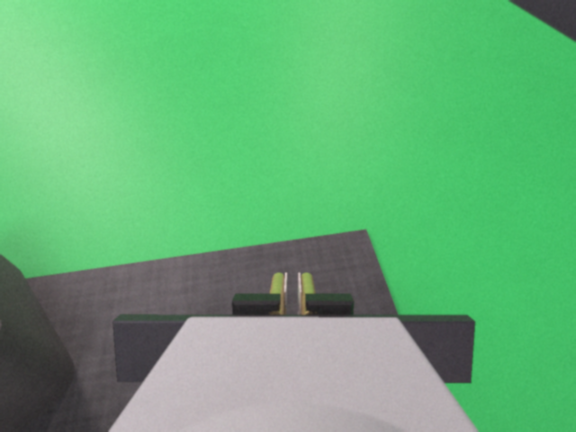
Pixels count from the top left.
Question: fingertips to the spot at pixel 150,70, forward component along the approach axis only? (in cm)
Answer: 22.1 centimetres

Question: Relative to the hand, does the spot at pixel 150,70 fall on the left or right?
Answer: Left

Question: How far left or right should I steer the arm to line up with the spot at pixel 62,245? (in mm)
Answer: Left: 147 millimetres

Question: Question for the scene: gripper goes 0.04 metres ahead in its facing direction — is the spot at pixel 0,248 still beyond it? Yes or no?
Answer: Yes

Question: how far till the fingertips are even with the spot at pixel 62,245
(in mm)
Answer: 63 millimetres

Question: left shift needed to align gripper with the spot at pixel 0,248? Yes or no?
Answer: Yes

